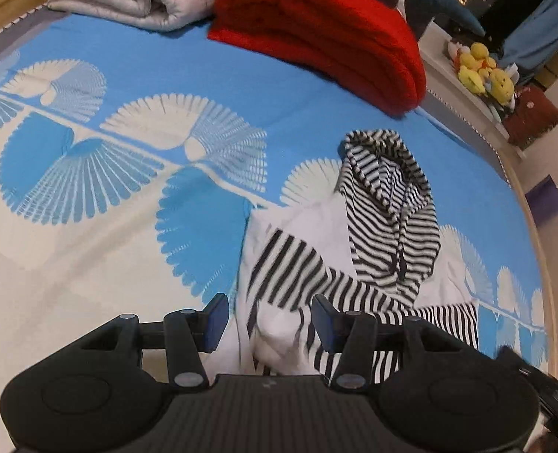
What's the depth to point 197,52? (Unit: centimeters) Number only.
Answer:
49.6
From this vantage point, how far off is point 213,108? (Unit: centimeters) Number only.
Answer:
42.4
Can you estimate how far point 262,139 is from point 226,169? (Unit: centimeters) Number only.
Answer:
9.9
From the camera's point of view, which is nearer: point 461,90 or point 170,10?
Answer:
point 170,10
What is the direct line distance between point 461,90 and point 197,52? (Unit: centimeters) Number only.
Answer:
112.3
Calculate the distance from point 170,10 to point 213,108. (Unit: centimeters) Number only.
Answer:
31.5
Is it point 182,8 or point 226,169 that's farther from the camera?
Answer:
point 182,8
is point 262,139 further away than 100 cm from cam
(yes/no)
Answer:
No
